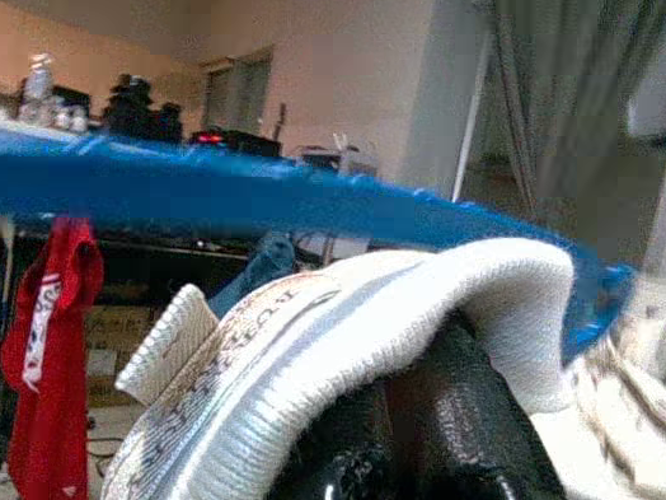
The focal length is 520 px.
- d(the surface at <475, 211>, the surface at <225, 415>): 50 mm
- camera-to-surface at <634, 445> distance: 463 mm
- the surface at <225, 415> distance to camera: 61 mm
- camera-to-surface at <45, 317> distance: 925 mm
